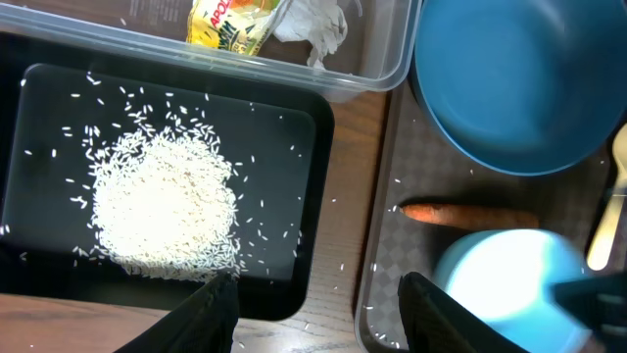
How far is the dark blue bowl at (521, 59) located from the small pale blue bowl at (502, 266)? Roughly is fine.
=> 20 cm
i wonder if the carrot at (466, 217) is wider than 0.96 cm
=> yes
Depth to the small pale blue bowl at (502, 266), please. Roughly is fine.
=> 27 cm
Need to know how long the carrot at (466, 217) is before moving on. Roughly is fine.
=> 13 cm
